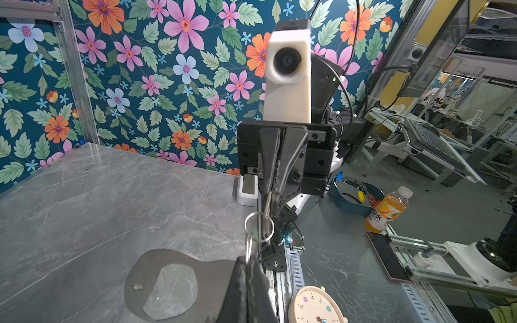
Q1. Judging sizes from this photo as if everything were the same distance away, would you overestimate or underestimate the size of the orange juice bottle @ x=392, y=205 relative to the round clock?
A1. underestimate

Q2. Scrolling through this picture from its lower end, which of the orange juice bottle @ x=392, y=205 or the round clock do you come across first?
A2. the round clock

Q3. In this photo, which edge of the round clock faces toward the orange juice bottle @ x=392, y=205: right or left?
A3. right

Q4. Suppose someone insists the round clock is not farther from the camera than the orange juice bottle @ x=392, y=205. Are they wrong or right?
A4. right

Q5. Measuring each object's horizontal distance from the right edge of the image, which is farther, the orange juice bottle @ x=392, y=205 or the round clock?
A5. the round clock

